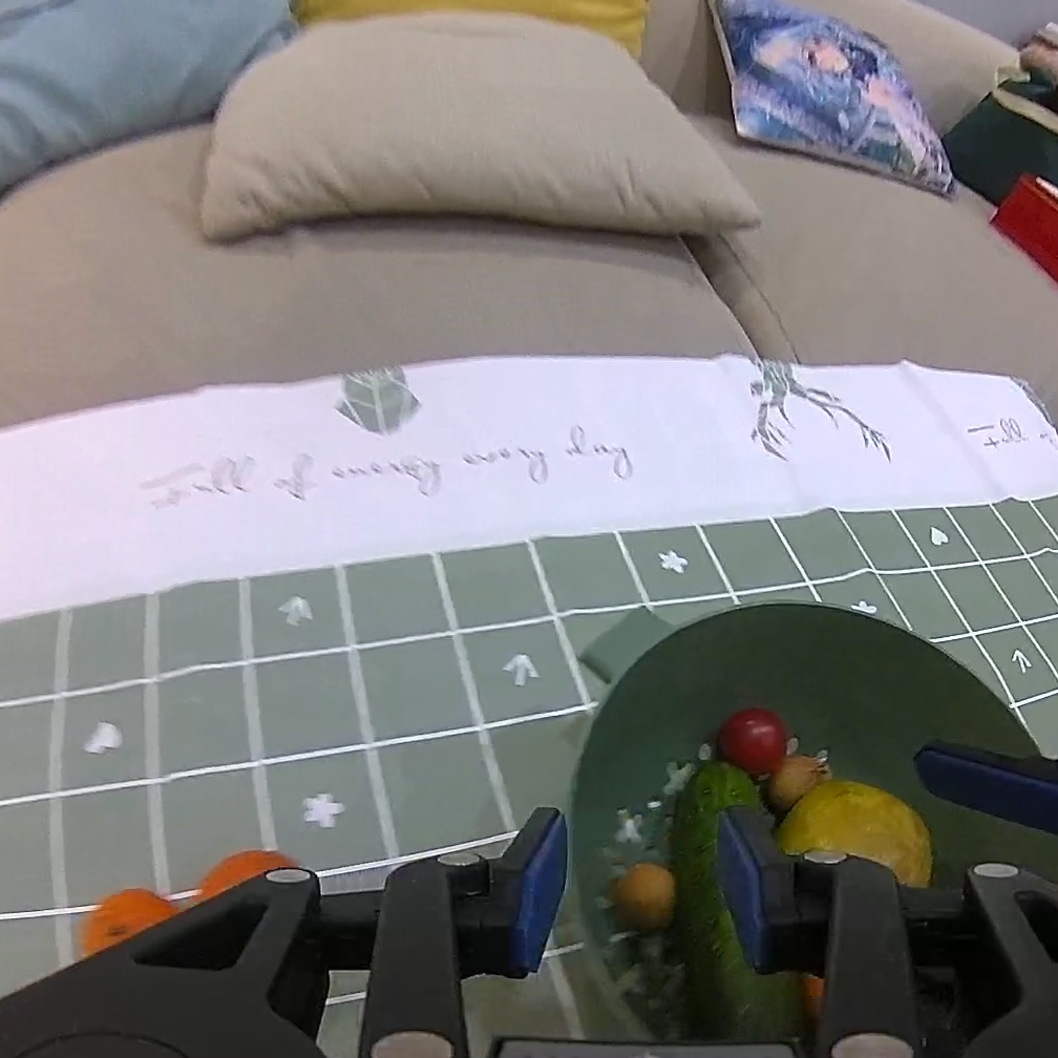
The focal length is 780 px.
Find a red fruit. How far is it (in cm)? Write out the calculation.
Position in the image: (755, 736)
Edges: (724, 722), (784, 757)
Span in the image = √((784 − 724)² + (757 − 722)²) = 69 px
Real span ≈ 2.8 cm
Distance from the camera = focal length × real span / span in the image = 780 × 2.8 / 69 = 31.7 cm
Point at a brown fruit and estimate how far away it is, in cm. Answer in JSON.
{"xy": [643, 897], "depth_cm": 27.0}
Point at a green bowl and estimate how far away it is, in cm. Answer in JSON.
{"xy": [853, 683], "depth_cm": 31.5}
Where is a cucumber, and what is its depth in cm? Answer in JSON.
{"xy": [732, 1001], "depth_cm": 21.3}
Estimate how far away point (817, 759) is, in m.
0.329
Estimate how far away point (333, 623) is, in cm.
32.9
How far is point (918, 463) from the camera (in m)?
0.509
